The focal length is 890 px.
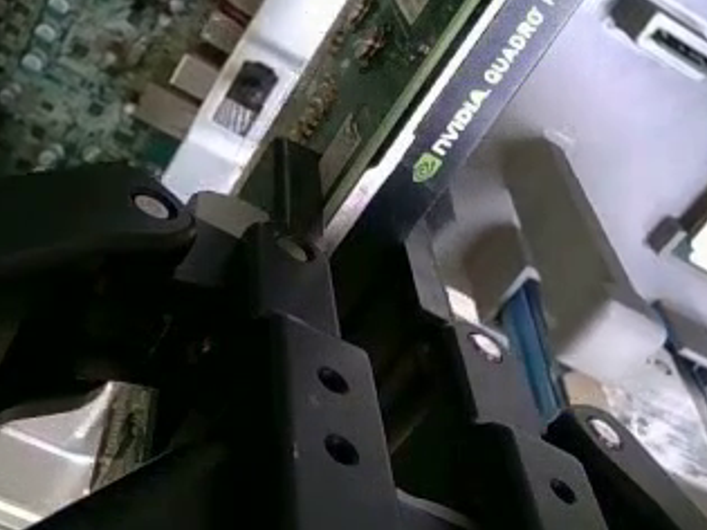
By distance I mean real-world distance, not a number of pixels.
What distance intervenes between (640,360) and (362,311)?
19.4 centimetres

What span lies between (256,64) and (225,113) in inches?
0.61

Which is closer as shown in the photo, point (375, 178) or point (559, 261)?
point (375, 178)

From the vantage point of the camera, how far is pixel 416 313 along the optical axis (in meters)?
0.12

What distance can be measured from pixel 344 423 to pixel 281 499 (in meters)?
0.01

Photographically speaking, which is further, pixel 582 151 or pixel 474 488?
pixel 582 151

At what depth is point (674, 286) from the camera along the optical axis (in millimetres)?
454

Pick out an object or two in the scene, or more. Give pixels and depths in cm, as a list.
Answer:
- gpu (452,46): 12.2 cm

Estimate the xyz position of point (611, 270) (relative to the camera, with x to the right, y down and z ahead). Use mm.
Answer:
(89, 2, 314)

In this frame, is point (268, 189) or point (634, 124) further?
point (634, 124)

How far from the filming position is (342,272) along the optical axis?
0.13 m

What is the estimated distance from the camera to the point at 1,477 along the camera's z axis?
28.8 centimetres

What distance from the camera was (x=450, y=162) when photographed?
130 millimetres

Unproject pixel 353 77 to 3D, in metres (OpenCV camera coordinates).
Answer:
(0.000, -0.031, 0.144)

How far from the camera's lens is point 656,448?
36.4 centimetres

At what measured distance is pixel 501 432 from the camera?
98 mm

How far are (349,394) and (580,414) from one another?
4.0 centimetres

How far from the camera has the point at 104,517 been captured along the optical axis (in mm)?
71
